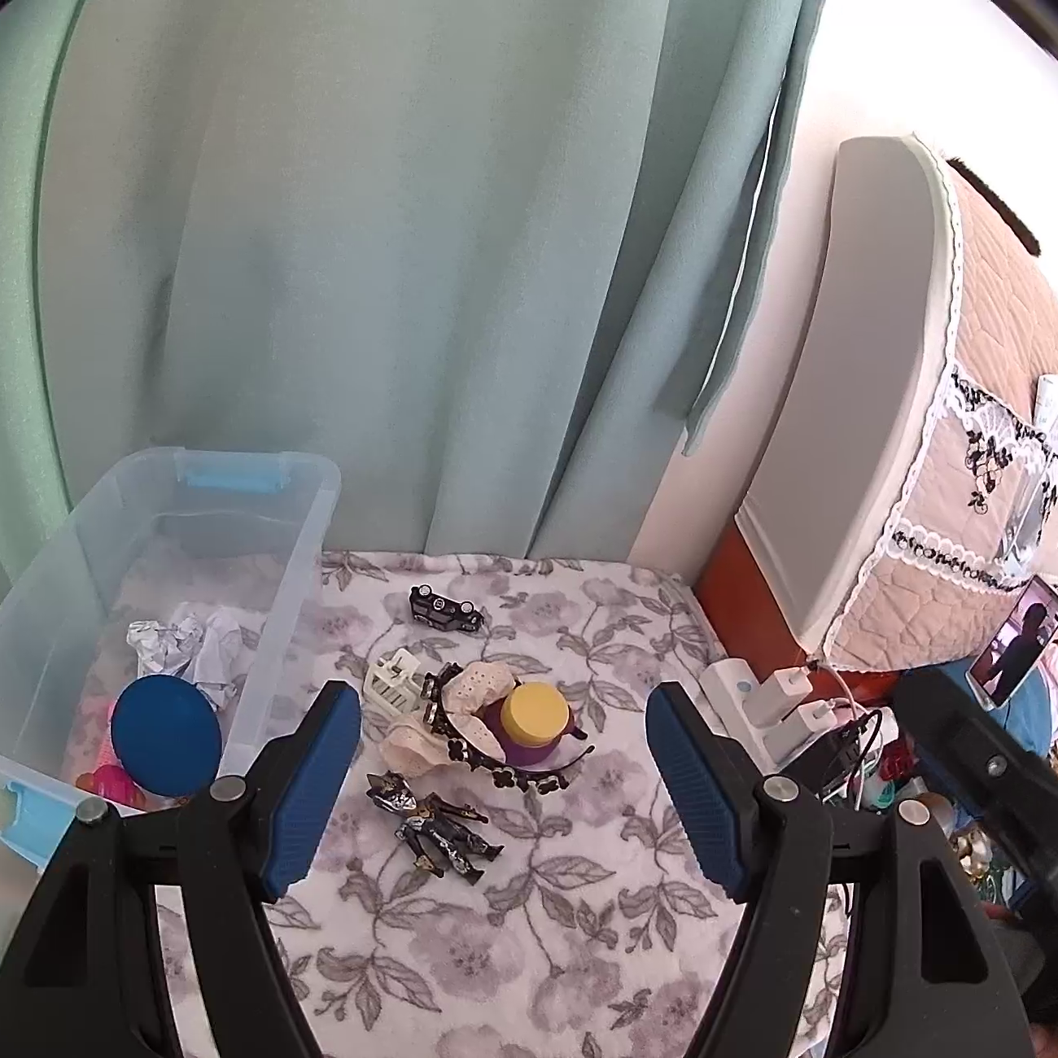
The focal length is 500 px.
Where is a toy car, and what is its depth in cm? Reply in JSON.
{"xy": [436, 611], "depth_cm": 44.4}
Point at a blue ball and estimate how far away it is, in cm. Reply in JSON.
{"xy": [165, 729], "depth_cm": 24.3}
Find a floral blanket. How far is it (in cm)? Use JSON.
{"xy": [590, 942], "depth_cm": 25.5}
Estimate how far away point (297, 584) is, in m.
0.26
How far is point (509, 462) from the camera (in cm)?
43.6
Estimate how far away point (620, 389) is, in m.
0.39
